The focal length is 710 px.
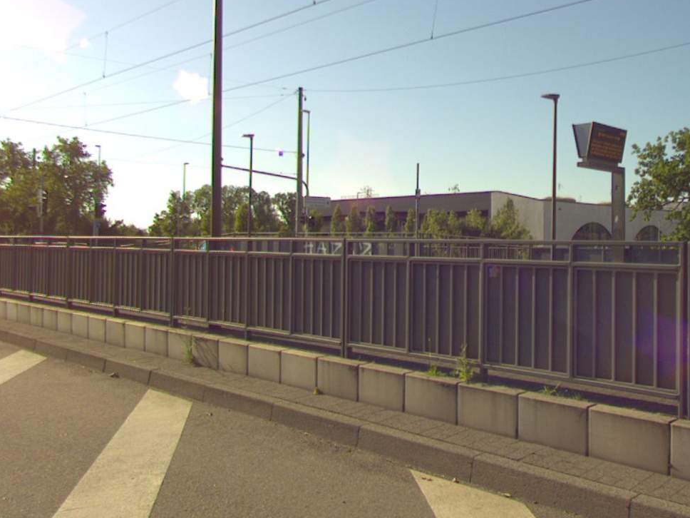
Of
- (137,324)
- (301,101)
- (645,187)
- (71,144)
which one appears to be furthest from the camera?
(71,144)

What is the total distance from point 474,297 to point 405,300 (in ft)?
2.04

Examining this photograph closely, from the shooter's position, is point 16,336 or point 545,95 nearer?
point 16,336

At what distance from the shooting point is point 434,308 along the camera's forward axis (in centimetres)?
505

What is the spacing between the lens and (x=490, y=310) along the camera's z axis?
4.77 meters

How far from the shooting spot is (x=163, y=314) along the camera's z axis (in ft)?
26.7

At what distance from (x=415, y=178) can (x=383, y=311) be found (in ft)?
52.9

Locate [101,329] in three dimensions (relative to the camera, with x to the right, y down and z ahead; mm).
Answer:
(-2898, 819, 8989)

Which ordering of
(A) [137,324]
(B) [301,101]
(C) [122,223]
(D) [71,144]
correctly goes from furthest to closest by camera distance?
(C) [122,223] → (D) [71,144] → (B) [301,101] → (A) [137,324]

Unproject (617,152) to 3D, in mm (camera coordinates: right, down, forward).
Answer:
(6263, -2380, 15688)

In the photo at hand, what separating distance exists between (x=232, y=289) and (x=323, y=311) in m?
1.45

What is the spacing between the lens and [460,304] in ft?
16.2

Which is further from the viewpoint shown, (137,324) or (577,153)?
(577,153)

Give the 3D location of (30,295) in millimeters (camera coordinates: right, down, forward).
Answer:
(-4562, 496, 11027)

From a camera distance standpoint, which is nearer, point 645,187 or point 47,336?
point 47,336

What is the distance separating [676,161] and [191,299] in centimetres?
3028

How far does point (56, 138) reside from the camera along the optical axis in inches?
2967

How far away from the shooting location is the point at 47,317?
33.5 ft

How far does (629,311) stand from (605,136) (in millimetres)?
12229

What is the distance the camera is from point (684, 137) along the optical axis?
30911mm

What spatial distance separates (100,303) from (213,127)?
2.95 metres

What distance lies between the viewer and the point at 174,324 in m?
8.06

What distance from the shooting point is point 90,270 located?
9561mm
